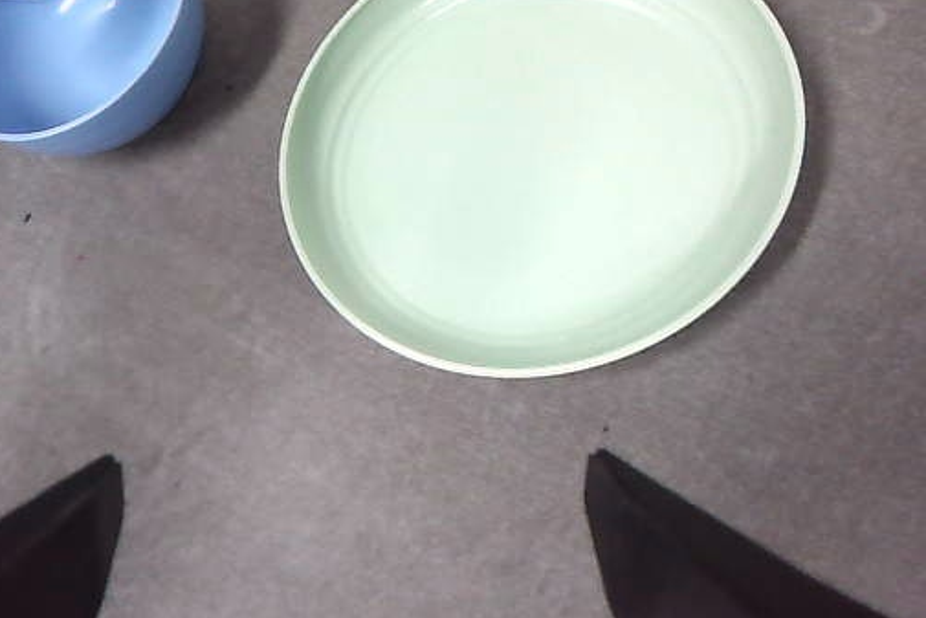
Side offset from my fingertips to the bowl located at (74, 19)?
Maybe 147 millimeters to the left.

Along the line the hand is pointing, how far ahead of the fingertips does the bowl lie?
That'd be 352 millimeters.

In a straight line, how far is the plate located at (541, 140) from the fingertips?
About 249 millimeters.

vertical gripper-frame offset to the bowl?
Just 43 millimeters up.

